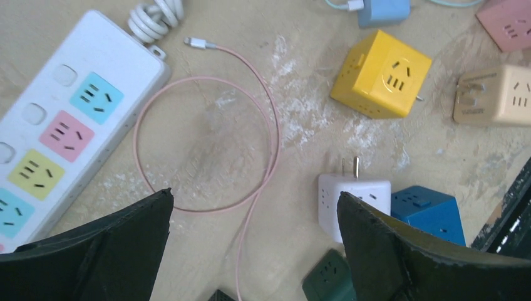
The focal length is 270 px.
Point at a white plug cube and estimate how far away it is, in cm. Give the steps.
Pixel: (493, 95)
Opposite edges: (492, 125), (493, 68)
Span in the image = sqrt((493 - 492)**2 + (125 - 68)**2) = 57 px
Physical span ~ 5.7 cm
Distance from the camera = focal length * physical span / span in the image = 270 * 5.7 / 57 = 27.0 cm
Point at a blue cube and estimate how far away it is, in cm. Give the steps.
Pixel: (384, 12)
Opposite edges: (358, 14), (409, 14)
Span in the image = 409 - 358 = 51 px
Physical span ~ 4.9 cm
Distance from the camera = focal length * physical span / span in the image = 270 * 4.9 / 51 = 25.9 cm
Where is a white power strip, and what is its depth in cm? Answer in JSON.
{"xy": [67, 122], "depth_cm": 23.0}
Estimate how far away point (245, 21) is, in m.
0.272
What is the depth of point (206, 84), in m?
0.272
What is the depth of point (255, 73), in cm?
27.6
